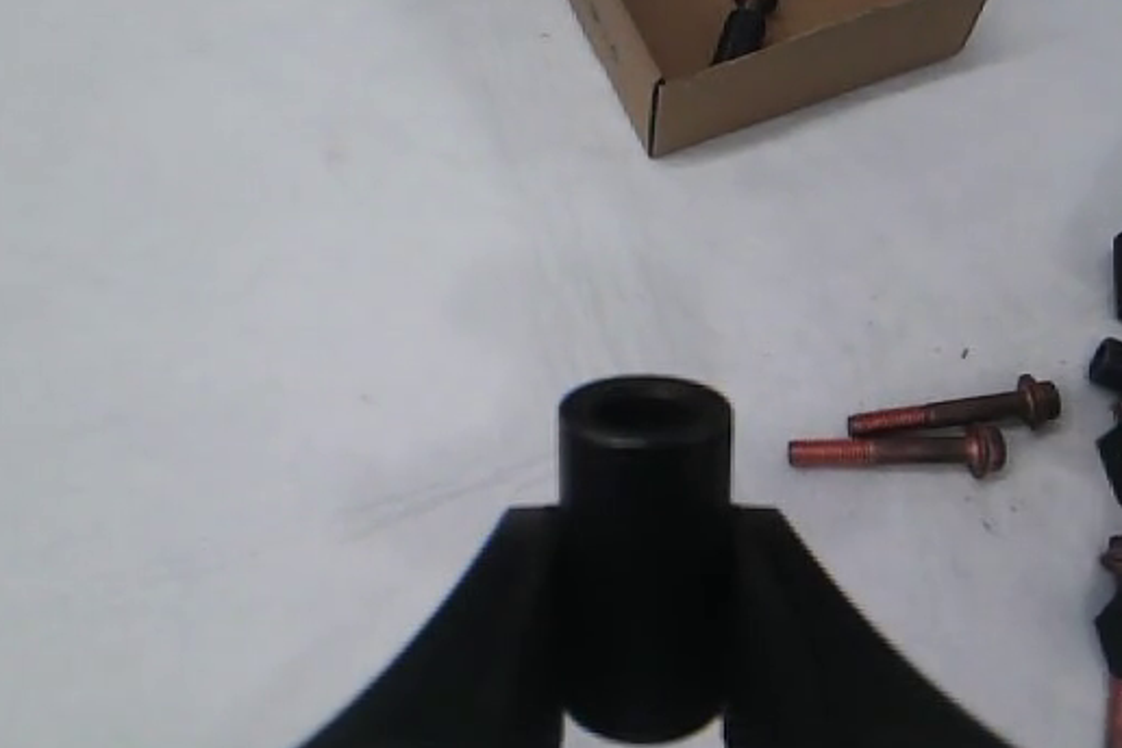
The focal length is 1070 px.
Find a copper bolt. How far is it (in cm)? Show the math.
Position in the image: (981, 449)
Endpoints: (788, 451), (1005, 451)
Size in the image = 1005 - 788 = 217 px
True size ~ 7.3 cm
Distance from the camera = focal length * true size / size in the image = 1070 * 7.3 / 217 = 36.0 cm
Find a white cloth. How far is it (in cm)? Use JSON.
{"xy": [298, 209], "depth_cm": 41.3}
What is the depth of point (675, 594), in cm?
10.5
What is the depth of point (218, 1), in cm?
45.8
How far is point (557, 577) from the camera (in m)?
0.10
